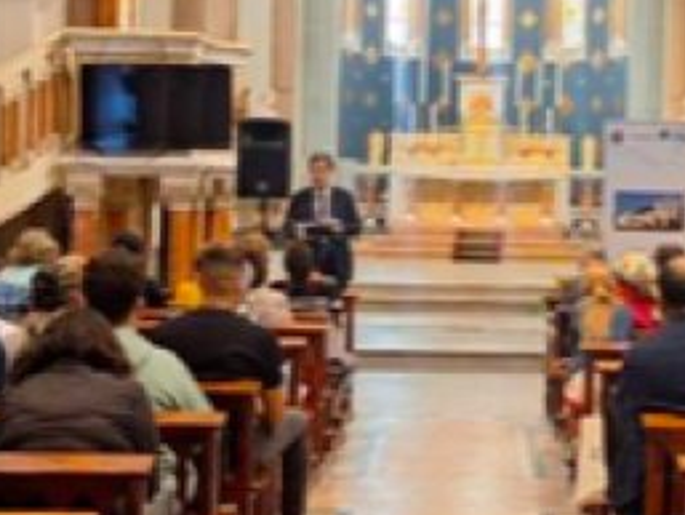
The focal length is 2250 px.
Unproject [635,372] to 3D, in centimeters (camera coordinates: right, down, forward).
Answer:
(98, 38, 749)

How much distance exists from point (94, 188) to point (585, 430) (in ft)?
21.4

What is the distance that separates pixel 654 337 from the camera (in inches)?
298

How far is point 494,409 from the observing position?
48.9ft

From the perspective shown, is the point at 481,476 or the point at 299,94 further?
the point at 299,94

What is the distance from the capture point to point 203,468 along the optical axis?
703 centimetres

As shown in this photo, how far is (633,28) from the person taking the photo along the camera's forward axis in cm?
3537

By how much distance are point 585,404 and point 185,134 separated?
5.52 meters

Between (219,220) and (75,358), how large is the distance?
34.2ft

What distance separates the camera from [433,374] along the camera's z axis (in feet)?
57.9

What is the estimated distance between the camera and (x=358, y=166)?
34.6 meters

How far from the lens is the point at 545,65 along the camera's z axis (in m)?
38.1

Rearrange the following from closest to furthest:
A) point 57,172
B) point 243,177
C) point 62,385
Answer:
point 62,385, point 57,172, point 243,177

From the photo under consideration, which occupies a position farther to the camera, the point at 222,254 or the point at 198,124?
the point at 198,124

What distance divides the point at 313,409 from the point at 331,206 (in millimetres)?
7564

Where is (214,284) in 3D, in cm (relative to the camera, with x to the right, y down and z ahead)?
(-46, 10, 826)

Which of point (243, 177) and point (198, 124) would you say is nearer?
point (198, 124)

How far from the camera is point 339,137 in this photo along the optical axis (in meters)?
36.4

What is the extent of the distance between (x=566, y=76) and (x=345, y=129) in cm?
401

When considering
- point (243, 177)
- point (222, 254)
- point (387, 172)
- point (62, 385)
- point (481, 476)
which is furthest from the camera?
point (387, 172)

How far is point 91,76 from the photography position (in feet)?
49.6

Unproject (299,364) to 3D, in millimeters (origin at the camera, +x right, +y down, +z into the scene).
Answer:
(-201, 511, 10879)

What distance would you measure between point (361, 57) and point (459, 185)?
20.2 ft
